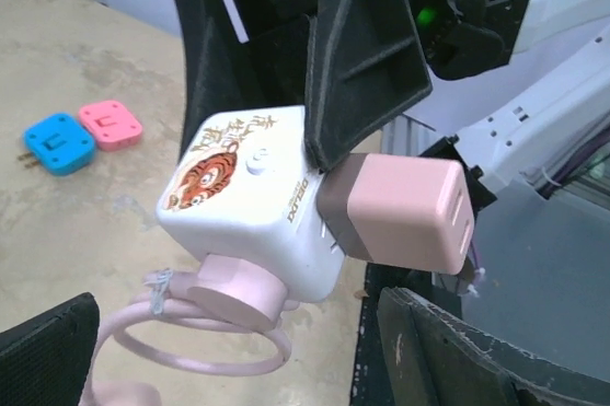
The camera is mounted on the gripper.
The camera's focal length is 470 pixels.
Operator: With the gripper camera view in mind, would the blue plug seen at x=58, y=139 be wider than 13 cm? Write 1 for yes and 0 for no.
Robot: 0
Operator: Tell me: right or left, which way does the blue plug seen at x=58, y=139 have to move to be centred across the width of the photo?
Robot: Right.
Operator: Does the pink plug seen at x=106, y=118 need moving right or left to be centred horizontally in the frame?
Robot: Right.
